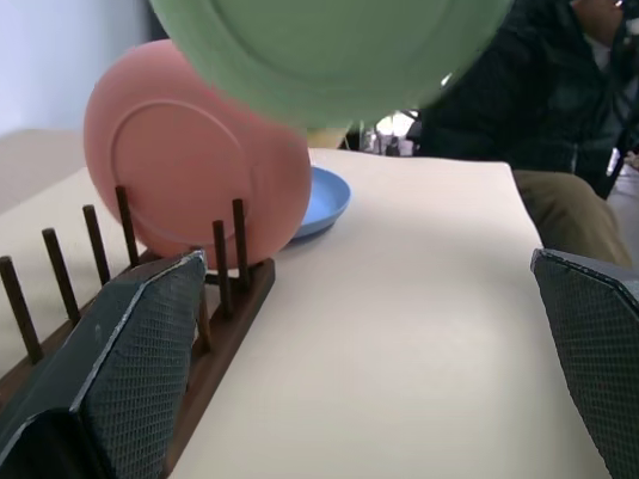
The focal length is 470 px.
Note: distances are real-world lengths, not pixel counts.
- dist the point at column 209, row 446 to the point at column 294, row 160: 19 cm
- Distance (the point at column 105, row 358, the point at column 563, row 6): 110 cm
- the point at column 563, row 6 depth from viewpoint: 91 cm
